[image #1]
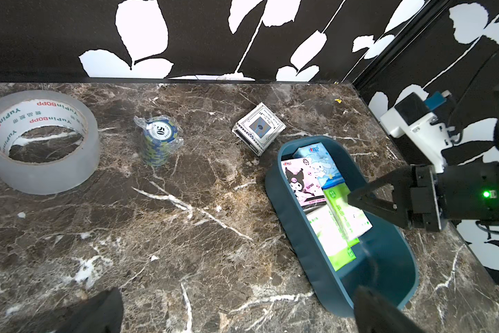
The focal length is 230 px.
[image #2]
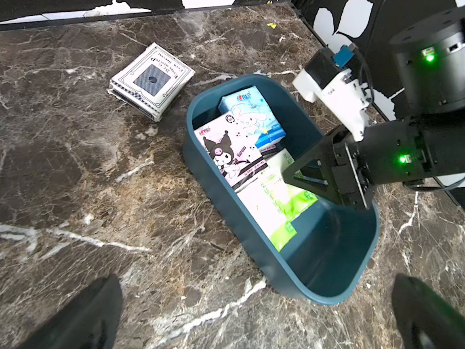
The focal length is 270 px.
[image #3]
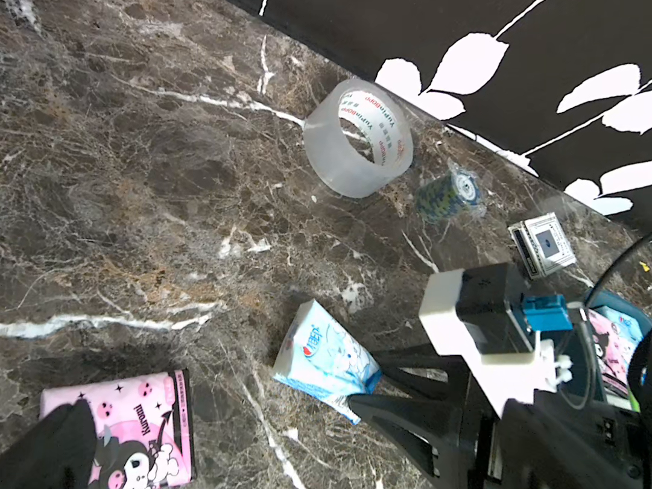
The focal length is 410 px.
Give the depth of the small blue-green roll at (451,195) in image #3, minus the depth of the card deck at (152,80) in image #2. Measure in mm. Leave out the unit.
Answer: 65
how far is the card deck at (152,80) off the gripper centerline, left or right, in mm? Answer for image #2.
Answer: left 135
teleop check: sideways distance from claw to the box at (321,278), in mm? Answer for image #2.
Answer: right 68
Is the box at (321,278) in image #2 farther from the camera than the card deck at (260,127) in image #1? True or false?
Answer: false
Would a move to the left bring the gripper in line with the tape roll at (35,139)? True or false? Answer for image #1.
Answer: true
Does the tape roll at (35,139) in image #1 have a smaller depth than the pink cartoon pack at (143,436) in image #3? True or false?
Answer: false
